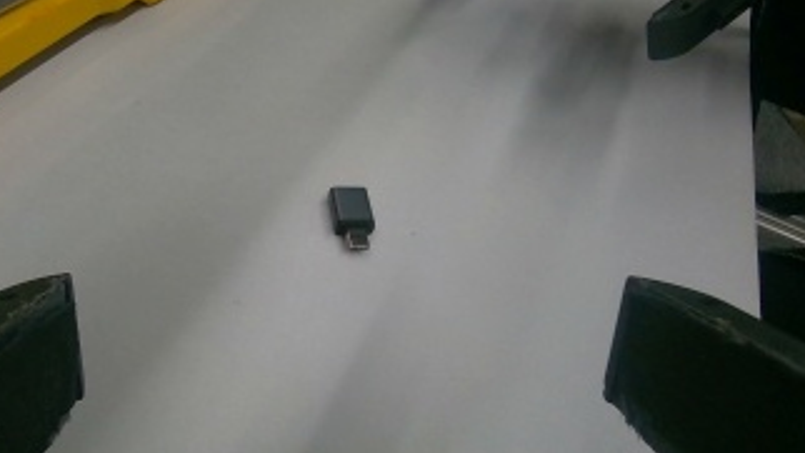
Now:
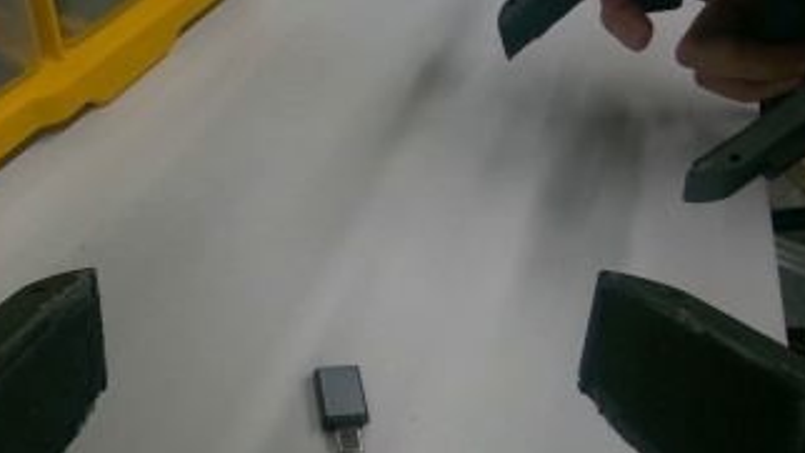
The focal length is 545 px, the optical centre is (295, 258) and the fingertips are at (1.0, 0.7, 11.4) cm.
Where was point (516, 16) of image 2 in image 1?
out of view
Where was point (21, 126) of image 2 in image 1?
[86, 8]
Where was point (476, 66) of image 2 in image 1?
out of view
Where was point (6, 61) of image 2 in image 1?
out of view
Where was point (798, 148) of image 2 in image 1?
out of view
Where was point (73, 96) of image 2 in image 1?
out of view
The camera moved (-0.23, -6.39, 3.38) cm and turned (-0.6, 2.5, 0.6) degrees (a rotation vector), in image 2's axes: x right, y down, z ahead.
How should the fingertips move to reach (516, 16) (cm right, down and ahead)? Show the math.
Match in image 1: out of view, so can't triangulate
Depth by eye ~ 21.7 cm
Right of the camera = (x - centre x) * depth / focal length = (516 - 295) * 21.7 / 545 = 8.8 cm
Down from the camera = (y - centre y) * depth / focal length = (16 - 258) * 21.7 / 545 = -9.6 cm
Offset = (right, down, depth) - fingertips = (8.8, -9.6, 21.7) - (1.0, 0.7, 11.4) = (7.8, -10.3, 10.3) cm
Is that point where the fingertips would close? no
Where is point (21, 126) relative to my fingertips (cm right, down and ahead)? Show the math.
Match in image 1: (86, 8)
Lens distortion: small
Without the rotation = (86, 8) rotated by (0.6, -2.5, -0.6) degrees = (54, -1)
Shift in y = -1 - 126 = -127 px
Pixels from centre = -1 - 258 = -259 px
Depth = (focal length * move down - pixels from centre * move ahead) / shift = (545 * (-6.39) - (-259) * 3.38) / (-127) = (-3482.55 - (-875.42)) / (-127) = -2607.13 / (-127) = 20.5 cm
Right of the camera = (x - centre x) * depth / focal length = (21 - 295) * 20.5 / 545 = -10.3 cm
Down from the camera = (y - centre y) * depth / focal length = (126 - 258) * 20.5 / 545 = -5.0 cm
Offset = (right, down, depth) - fingertips = (-10.3, -5.0, 20.5) - (1.0, 0.7, 11.4) = (-11.3, -5.7, 9.1) cm
Is that point where the fingertips would close? no
